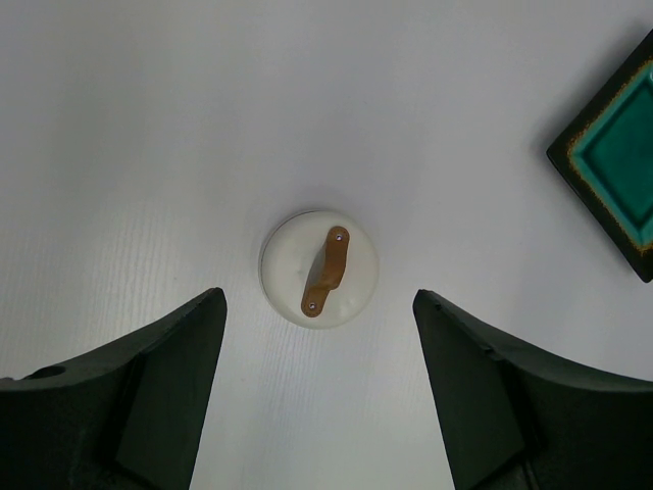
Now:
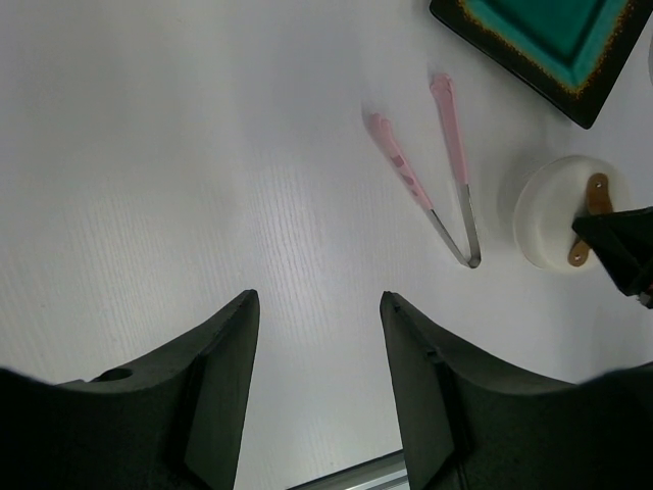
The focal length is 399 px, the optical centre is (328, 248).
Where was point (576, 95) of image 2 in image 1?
[641, 253]
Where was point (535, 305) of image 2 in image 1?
hidden
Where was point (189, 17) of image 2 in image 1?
[374, 102]
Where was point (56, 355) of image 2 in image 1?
hidden
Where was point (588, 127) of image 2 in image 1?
[647, 281]
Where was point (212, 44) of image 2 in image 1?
[383, 125]
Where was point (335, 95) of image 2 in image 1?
[457, 191]
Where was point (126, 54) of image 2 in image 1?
[322, 112]
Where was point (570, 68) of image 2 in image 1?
[639, 230]
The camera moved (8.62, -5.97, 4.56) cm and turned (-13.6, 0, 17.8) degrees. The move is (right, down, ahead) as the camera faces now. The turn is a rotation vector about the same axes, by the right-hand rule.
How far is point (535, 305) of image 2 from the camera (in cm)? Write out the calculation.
In image 1: hidden, so can't triangulate
Depth: about 43.9 cm
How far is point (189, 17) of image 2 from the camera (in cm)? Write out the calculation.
In image 1: (374, 102)
Lens distortion: small
Without the rotation = (374, 102) rotated by (13.6, 0, -17.8) degrees = (311, -25)
Parallax in x = 311 - 189 = 122 px
Pixels from centre = 311 - 328 = -17 px
Depth = (focal length * move right - pixels from centre * move ahead) / parallax = (399 * 8.62 - (-17) * 4.56) / 122 = (3439.38 - (-77.52)) / 122 = 3516.9 / 122 = 28.8 cm
